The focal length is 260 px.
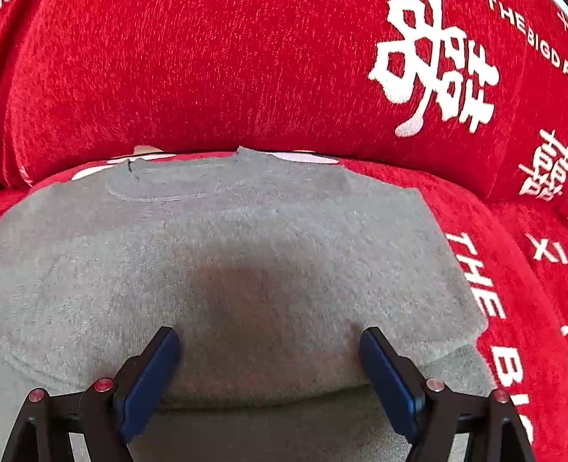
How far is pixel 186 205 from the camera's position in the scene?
192mm

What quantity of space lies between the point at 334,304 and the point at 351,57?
0.219m

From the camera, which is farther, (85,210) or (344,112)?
(344,112)

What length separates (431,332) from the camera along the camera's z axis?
0.111 m

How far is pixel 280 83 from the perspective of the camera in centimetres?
22.0

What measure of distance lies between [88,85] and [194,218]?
20.8 centimetres

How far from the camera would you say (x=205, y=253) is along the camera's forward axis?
152mm

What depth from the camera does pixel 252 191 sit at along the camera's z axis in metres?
0.211

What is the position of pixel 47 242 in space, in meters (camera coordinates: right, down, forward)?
(-0.192, 0.002, 0.150)

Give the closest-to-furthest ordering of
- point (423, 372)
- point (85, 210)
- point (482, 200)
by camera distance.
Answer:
point (423, 372) < point (85, 210) < point (482, 200)

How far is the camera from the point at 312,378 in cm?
10.2

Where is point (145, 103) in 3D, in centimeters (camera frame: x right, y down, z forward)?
(-13.8, -13.4, 21.9)

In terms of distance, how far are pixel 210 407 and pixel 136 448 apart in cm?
4.1

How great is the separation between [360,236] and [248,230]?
0.074 meters

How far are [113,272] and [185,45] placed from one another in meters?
0.206

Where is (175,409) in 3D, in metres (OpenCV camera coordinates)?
(-0.046, 0.075, 0.086)

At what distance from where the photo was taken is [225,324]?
4.61 inches

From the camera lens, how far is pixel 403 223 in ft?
0.611

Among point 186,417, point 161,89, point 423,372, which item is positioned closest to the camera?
point 186,417

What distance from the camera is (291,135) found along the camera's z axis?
269 millimetres

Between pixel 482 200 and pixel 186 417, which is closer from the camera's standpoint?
pixel 186 417

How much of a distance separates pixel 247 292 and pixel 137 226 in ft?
0.336
